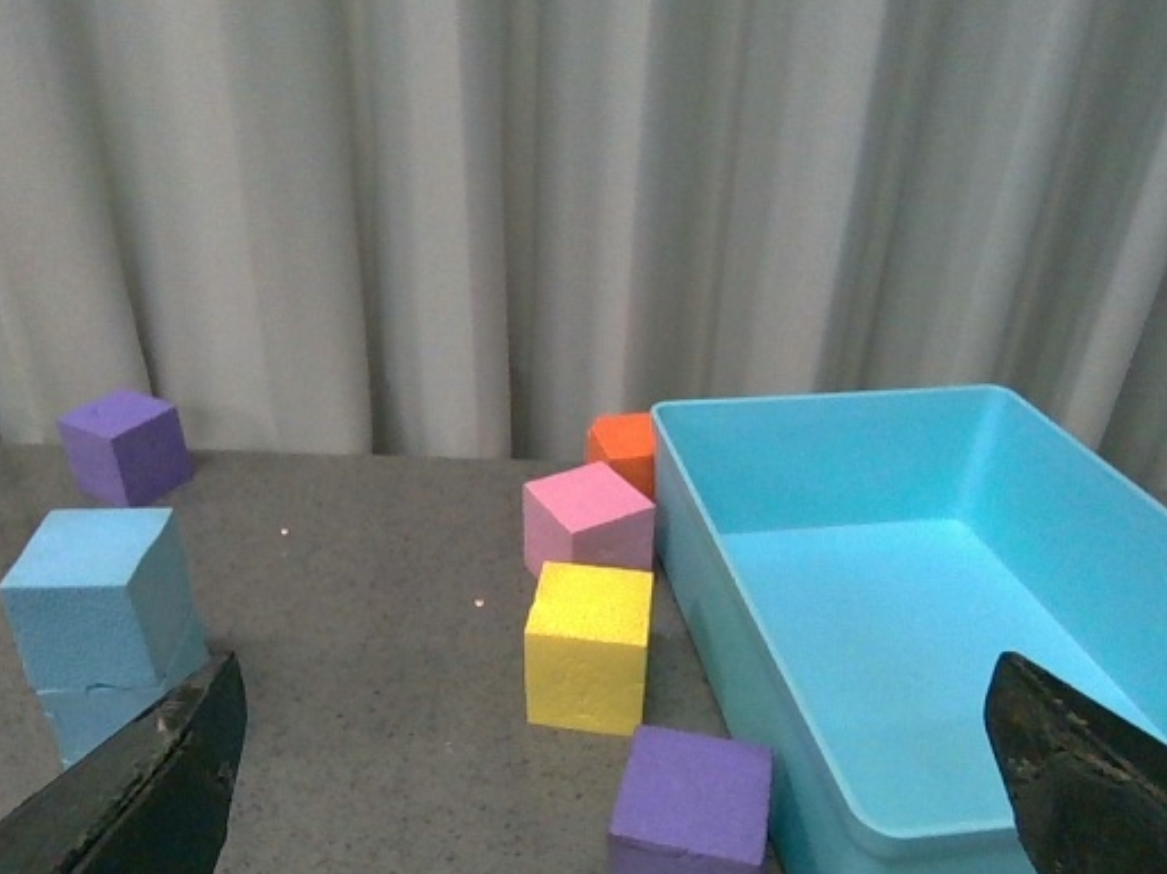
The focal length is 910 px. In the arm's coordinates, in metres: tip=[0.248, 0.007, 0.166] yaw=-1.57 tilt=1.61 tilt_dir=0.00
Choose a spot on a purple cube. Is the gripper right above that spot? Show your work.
Purple cube: at (691, 836)
Going straight down, the gripper lands: below the picture
Gap right in the picture: about 0.049 m
Gap up in the picture: about 0.160 m
Picture right, in the arm's axes = (cos(yaw), sin(yaw)) = (cos(-1.57), sin(-1.57)) = (0.001, -1.000)
Picture up, in the arm's axes = (-sin(yaw), cos(yaw)) = (1.000, 0.001)
Move = gap right * picture right + gap up * picture up = 0.049 * (0.001, -1.000) + 0.160 * (1.000, 0.001) = (0.160, -0.049) m
Goal = tip + move = (0.248, 0.007) + (0.160, -0.049) = (0.408, -0.042) m
Distance to move = sqrt(0.160^2 + (-0.049)^2) = 0.167 m
Lined up (within 0.02 m)? 0.167 >= 0.02, so no
